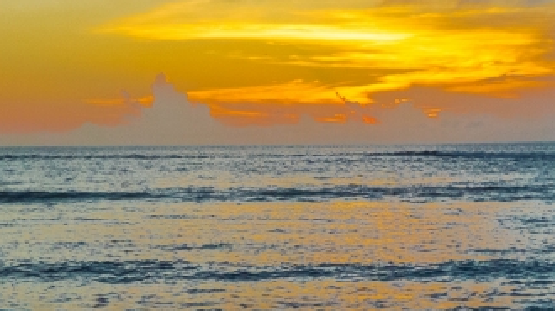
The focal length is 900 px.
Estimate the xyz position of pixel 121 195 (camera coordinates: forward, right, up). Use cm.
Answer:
(5932, -1006, -269)

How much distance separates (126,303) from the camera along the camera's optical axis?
20756 millimetres

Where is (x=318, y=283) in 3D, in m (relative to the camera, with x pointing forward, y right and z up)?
(23.36, 1.09, -3.36)

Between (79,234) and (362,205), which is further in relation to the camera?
(362,205)

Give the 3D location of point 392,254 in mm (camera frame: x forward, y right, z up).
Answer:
(28934, 3765, -3234)

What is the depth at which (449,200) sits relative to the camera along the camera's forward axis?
5407 cm

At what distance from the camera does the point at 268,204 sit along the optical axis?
5169cm

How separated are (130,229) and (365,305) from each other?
19.7 m

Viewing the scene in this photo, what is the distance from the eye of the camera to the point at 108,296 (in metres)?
21.7

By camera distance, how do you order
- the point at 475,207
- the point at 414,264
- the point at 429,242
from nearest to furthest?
the point at 414,264, the point at 429,242, the point at 475,207

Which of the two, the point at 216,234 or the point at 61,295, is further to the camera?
the point at 216,234

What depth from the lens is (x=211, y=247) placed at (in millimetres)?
31079

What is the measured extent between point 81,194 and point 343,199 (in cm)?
1811

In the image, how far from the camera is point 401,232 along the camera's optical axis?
117 feet

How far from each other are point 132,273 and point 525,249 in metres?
13.2

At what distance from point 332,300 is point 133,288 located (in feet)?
17.6

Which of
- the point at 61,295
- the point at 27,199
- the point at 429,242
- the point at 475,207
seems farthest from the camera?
the point at 27,199

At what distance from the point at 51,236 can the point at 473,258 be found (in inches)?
670

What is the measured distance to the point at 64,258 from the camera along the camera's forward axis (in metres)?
28.9

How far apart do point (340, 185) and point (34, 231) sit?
33979mm

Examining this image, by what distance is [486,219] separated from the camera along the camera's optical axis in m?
41.4

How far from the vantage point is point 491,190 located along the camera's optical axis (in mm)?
60930

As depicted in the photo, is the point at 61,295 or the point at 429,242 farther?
the point at 429,242
